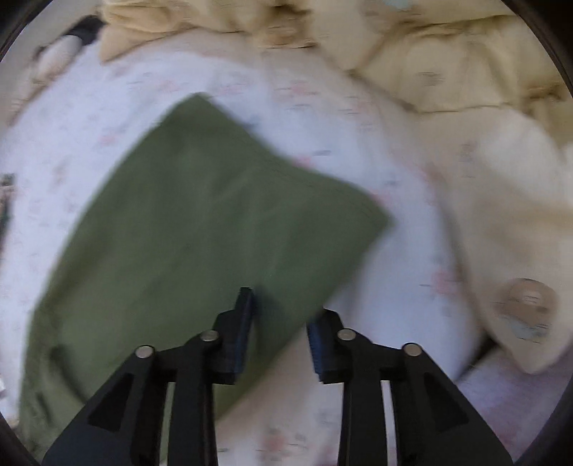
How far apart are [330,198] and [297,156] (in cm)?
5.7

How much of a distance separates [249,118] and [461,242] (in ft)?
0.738

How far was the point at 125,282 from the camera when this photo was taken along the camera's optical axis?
14.3cm

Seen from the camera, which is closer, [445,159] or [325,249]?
[325,249]

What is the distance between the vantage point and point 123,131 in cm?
20.0

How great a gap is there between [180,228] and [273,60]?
238 mm

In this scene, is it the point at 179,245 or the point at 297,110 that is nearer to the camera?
the point at 179,245

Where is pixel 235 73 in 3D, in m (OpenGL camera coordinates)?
(-0.052, 0.200, -0.211)

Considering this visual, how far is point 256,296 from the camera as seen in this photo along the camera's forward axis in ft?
0.429

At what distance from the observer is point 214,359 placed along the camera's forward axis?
0.069m

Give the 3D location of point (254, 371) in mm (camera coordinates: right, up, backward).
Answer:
(-15, -84, -121)

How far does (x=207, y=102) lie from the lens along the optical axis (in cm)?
16.7

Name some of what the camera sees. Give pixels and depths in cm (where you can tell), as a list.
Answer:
- pants (201, 222): 15.3 cm
- cream quilt (466, 118)

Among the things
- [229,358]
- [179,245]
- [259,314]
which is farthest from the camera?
[179,245]

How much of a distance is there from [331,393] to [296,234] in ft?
0.374

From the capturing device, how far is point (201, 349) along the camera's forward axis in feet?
0.228

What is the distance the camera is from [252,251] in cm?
14.2

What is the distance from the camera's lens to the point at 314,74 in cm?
20.6
